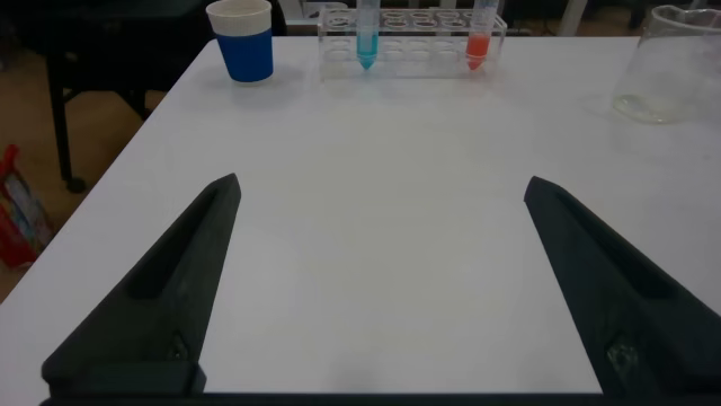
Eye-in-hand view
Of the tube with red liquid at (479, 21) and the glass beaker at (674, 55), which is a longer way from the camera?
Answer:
The tube with red liquid.
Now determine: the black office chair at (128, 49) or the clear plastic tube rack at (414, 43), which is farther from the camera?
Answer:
The black office chair.
